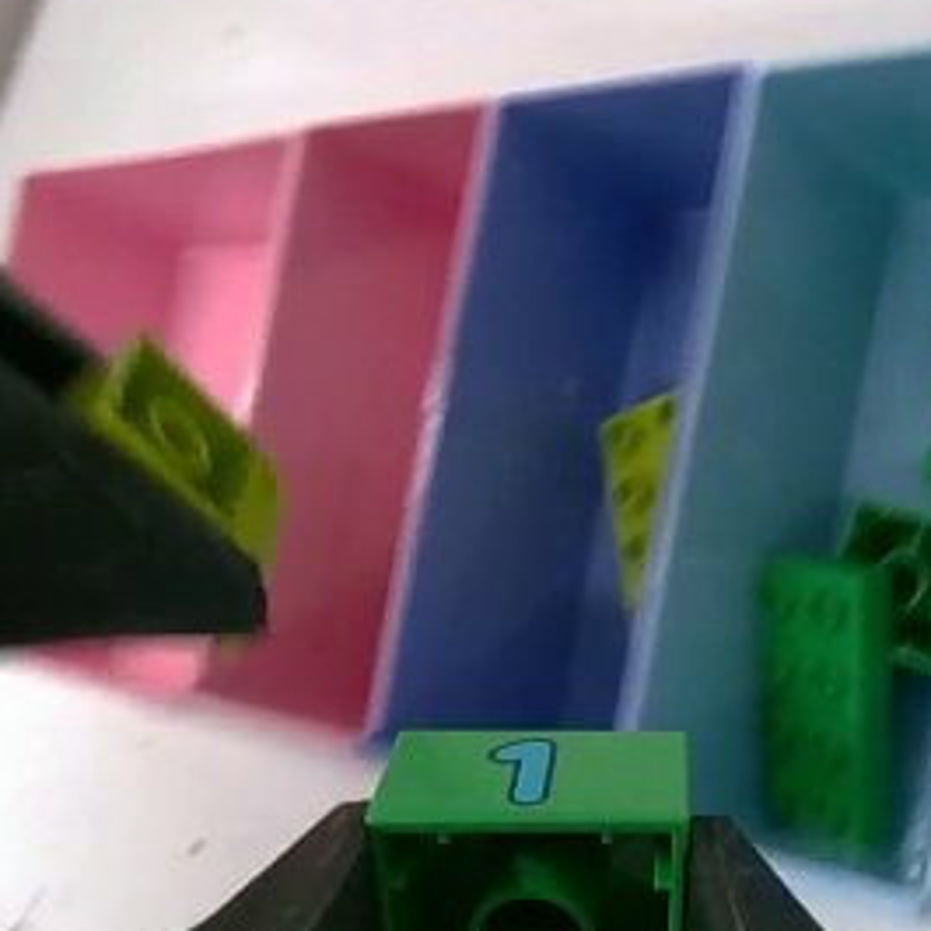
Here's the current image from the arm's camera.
From the camera's point of view, does the yellow-green lego at (141, 397) need to move closer or farther to get to the pink bin at (288, 264)?
(A) closer
(B) farther
Answer: (B) farther
To get the pink bin at (288, 264) to the horizontal middle of the wrist-camera image, which way does it need to be moved sideways?
(A) right
(B) left
Answer: (A) right
